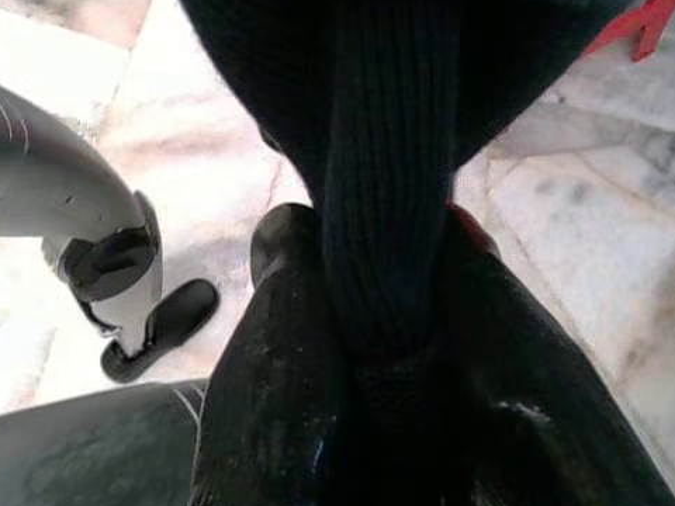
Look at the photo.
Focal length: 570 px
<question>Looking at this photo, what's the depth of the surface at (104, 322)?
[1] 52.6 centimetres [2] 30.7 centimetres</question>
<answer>[1] 52.6 centimetres</answer>
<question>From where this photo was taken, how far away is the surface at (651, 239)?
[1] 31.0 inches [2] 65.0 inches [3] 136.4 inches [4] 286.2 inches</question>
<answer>[1] 31.0 inches</answer>
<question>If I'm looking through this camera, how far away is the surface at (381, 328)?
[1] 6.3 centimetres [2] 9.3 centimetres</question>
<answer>[1] 6.3 centimetres</answer>
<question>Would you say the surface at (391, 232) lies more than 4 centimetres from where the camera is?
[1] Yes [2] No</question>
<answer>[1] Yes</answer>
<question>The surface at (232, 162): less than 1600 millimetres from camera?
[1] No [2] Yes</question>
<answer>[2] Yes</answer>
